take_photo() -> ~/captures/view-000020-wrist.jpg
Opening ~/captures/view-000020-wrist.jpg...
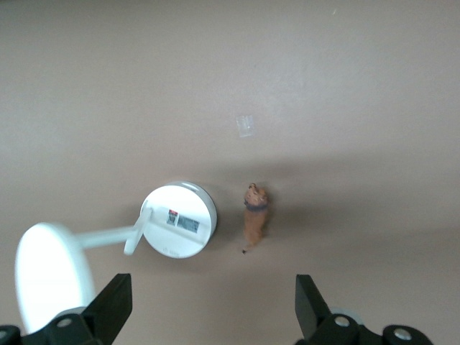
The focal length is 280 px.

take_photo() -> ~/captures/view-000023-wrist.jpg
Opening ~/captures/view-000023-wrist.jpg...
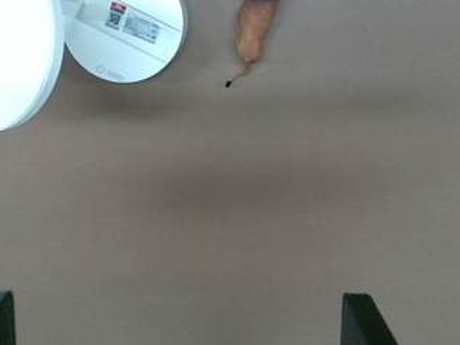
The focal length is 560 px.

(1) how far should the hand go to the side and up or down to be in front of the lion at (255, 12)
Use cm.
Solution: Right by 4.5 centimeters, up by 10.7 centimeters.
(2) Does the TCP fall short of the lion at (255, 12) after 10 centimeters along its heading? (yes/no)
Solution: Yes.
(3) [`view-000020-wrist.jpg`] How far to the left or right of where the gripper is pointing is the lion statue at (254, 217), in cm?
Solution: Right by 4.1 centimeters.
